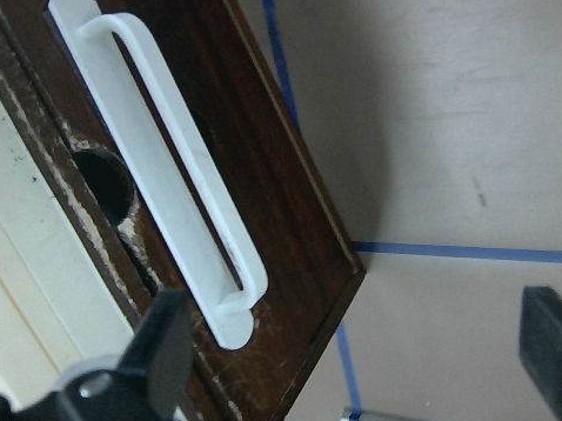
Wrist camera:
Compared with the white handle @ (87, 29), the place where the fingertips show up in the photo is lower.
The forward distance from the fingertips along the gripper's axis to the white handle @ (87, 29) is 12.0 cm.
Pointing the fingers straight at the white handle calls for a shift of 12.3 cm to the left and 7.9 cm up.
